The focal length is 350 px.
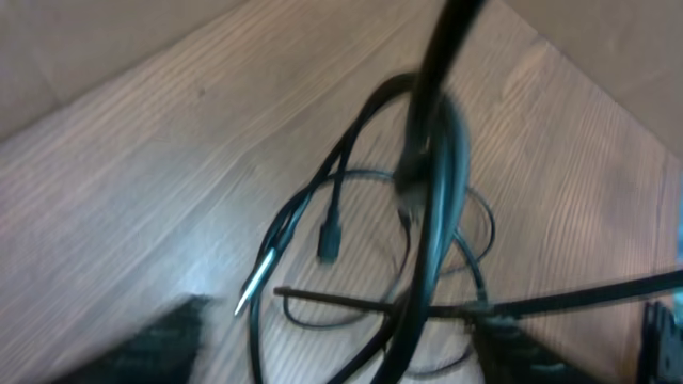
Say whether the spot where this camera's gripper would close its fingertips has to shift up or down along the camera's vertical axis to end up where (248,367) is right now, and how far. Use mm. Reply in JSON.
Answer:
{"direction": "down", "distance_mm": 126}

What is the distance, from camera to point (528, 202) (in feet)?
1.722

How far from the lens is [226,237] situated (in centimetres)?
34.9

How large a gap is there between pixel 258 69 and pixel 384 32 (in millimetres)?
228

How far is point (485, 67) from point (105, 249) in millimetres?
617

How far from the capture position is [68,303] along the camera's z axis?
28.4 cm

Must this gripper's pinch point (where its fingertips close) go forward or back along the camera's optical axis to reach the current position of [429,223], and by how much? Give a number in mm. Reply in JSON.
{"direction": "back", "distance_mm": 18}

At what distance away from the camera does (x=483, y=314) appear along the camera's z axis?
0.084m

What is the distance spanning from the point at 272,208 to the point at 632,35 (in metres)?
0.744

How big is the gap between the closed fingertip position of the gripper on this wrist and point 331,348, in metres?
0.279

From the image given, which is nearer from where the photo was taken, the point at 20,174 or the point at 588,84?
the point at 20,174

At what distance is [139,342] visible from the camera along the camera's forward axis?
0.217ft

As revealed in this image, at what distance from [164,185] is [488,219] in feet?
1.336

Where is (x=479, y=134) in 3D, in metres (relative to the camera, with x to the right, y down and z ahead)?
(0.214, -0.090, 0.540)

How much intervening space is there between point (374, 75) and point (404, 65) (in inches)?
2.56

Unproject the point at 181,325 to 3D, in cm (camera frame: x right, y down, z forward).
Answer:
(-3.6, 3.0, 7.7)

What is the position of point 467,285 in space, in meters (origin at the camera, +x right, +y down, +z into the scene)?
(0.156, 0.116, 0.431)

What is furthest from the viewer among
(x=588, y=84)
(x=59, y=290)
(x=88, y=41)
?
(x=588, y=84)

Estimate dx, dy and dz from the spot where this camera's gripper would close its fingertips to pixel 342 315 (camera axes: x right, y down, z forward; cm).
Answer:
(0.0, 9.4, 26.7)

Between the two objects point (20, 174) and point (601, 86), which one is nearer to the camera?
point (20, 174)

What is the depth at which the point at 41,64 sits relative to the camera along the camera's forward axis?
29.0 centimetres

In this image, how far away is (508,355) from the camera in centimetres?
7.0

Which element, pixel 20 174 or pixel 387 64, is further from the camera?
pixel 387 64

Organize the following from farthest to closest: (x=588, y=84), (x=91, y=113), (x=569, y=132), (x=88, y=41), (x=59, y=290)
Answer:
(x=588, y=84), (x=569, y=132), (x=91, y=113), (x=88, y=41), (x=59, y=290)

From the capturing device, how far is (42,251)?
29.0 cm

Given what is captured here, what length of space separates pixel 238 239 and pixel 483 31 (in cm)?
59.5

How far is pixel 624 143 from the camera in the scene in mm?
686
